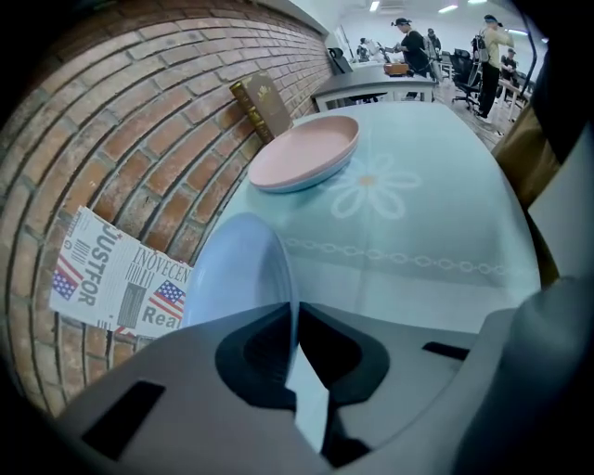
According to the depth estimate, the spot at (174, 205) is 25.0cm from the camera.
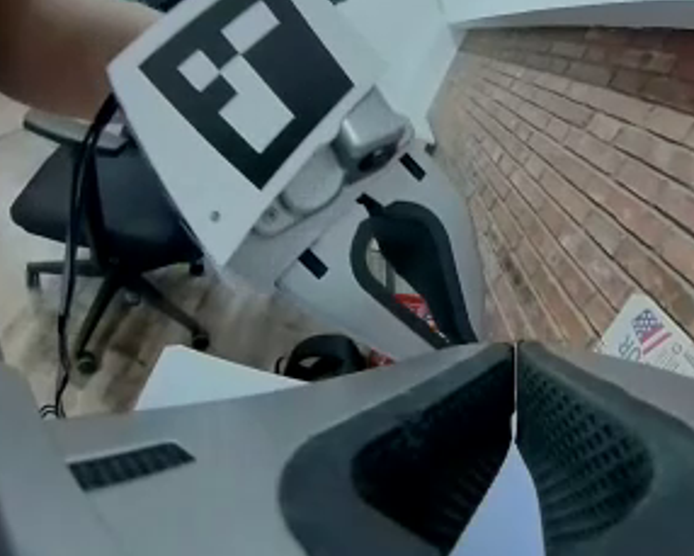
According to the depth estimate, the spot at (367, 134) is 13.4cm from the camera.
